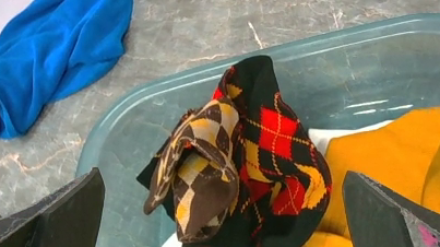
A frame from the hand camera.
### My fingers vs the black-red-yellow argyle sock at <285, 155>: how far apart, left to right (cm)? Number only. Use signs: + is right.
+4.5

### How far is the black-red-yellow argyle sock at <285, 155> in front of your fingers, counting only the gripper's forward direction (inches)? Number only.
4.2

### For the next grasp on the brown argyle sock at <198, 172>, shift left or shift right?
left

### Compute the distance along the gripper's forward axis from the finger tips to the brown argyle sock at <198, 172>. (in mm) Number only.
106

